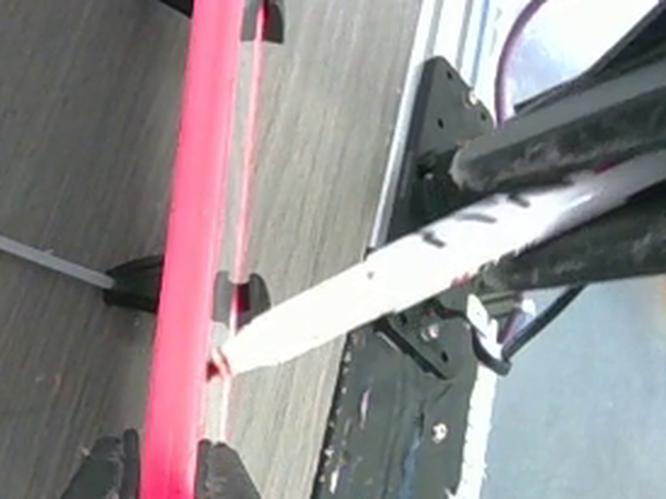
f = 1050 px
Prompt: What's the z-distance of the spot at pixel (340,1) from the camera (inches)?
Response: 24.1 in

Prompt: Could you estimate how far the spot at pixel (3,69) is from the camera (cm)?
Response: 40.0 cm

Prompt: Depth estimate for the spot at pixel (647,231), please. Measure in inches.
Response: 6.5 in

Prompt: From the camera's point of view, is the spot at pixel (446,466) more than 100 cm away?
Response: nope

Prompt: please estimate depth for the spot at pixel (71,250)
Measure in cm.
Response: 40.4 cm

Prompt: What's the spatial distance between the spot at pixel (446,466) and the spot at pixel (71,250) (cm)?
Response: 26.5 cm

